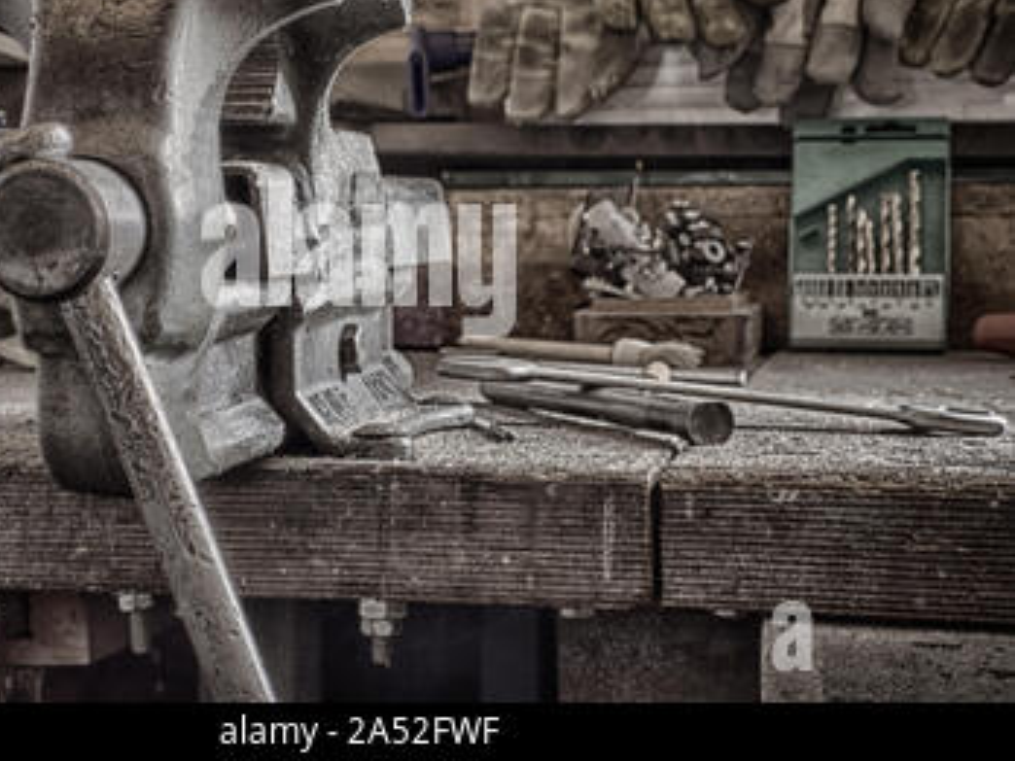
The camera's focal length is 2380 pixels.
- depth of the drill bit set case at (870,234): 154 centimeters
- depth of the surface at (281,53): 100 centimeters
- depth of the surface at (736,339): 140 centimeters
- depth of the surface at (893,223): 154 centimeters
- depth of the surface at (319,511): 95 centimeters
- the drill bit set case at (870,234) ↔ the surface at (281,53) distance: 65 centimeters
